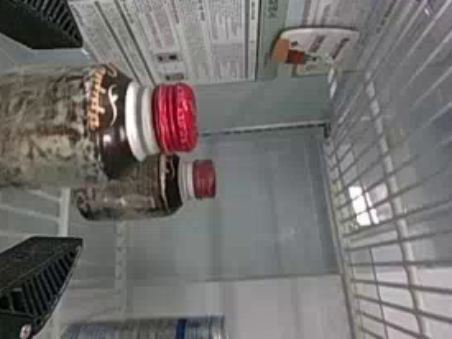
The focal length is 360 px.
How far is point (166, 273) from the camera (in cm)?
46.0
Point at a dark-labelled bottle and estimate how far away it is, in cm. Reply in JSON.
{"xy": [41, 125], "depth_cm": 16.4}
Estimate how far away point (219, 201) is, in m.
0.49
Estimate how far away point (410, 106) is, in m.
0.26
